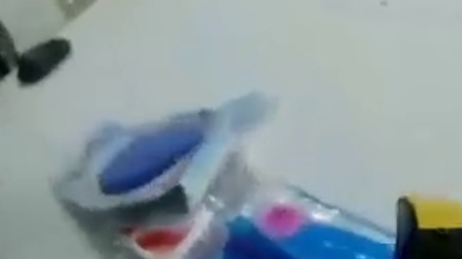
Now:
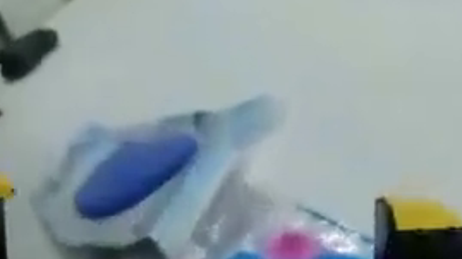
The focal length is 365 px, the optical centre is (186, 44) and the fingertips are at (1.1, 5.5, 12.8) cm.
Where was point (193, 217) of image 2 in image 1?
[199, 192]
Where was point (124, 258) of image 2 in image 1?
[141, 227]
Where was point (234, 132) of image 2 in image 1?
[232, 124]
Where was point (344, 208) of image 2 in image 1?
[328, 190]
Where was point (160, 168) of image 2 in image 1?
[170, 154]
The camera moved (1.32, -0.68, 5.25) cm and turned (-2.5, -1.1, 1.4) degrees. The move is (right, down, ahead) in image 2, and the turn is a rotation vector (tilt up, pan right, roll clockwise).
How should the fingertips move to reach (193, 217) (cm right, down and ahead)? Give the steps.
Match in image 1: (199, 192)
Lens distortion: too large to triangulate
Depth by eye ≈ 13.2 cm
Right of the camera ≈ 0.3 cm
Down from the camera ≈ 6.8 cm
From the fingertips = (right, down, depth) - fingertips = (0.3, 6.8, 13.2) - (1.1, 5.5, 12.8) = (-0.8, 1.3, 0.4) cm
Would closing now pinch that exact spot? maybe
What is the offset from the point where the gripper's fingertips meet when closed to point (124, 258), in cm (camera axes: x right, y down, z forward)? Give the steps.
Match in image 1: (141, 227)
Lens distortion: too large to triangulate
Depth by eye ≈ 16.0 cm
Right of the camera ≈ -3.1 cm
Down from the camera ≈ 10.8 cm
From the fingertips = (right, down, depth) - fingertips = (-3.1, 10.8, 16.0) - (1.1, 5.5, 12.8) = (-4.2, 5.3, 3.2) cm
Would closing now pinch that exact spot? no
